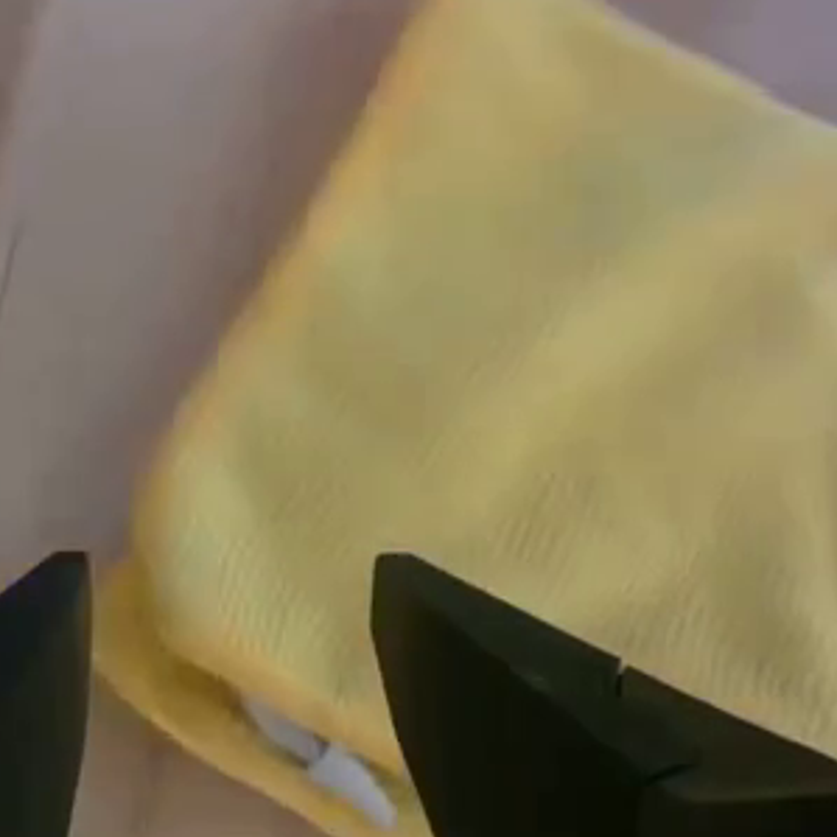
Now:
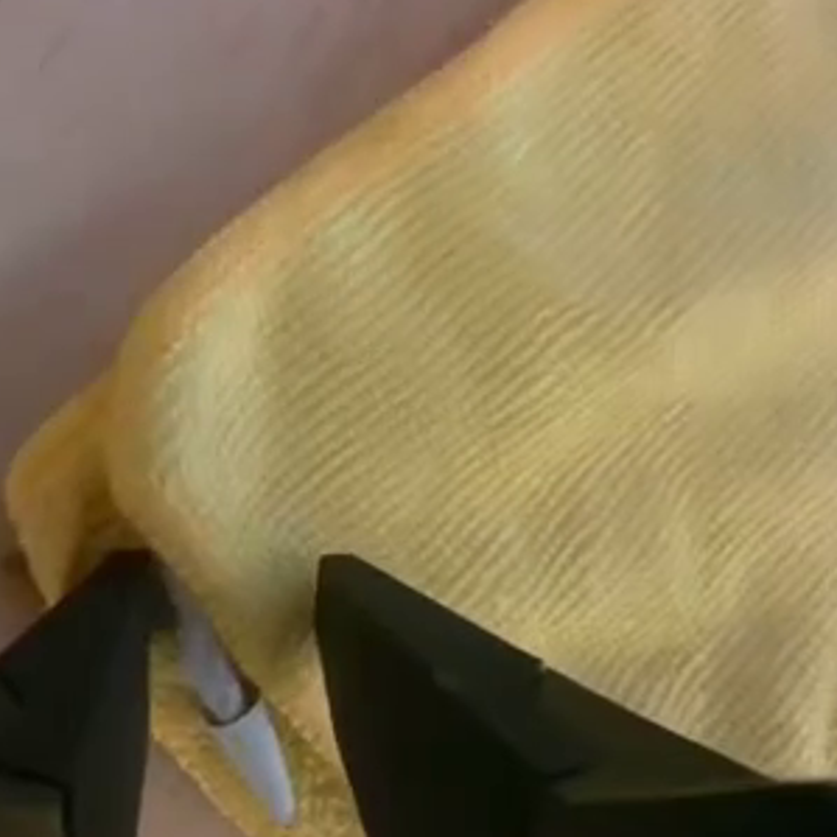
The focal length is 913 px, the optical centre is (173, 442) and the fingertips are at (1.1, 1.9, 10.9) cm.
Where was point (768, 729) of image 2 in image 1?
[786, 634]
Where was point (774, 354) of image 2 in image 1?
[654, 324]
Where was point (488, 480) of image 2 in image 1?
[451, 513]
